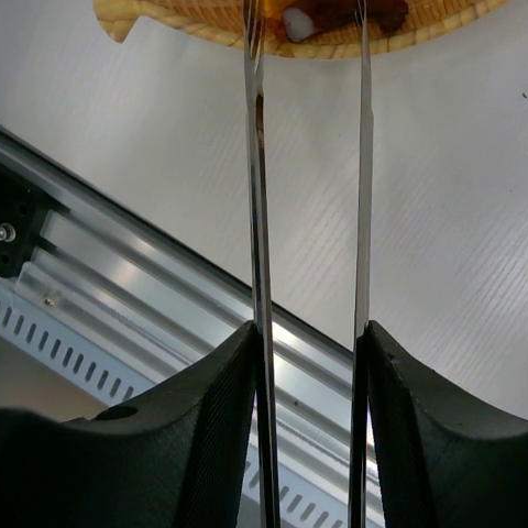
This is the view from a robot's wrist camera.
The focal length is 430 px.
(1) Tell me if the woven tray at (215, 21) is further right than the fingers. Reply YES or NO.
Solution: NO
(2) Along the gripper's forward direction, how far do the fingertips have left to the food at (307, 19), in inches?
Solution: Approximately 5.8 inches.
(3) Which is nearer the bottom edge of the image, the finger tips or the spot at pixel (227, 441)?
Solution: The spot at pixel (227, 441).
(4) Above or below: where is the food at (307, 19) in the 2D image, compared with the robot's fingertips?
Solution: Above.
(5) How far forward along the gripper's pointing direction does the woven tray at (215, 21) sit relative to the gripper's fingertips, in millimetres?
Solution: 159 millimetres.
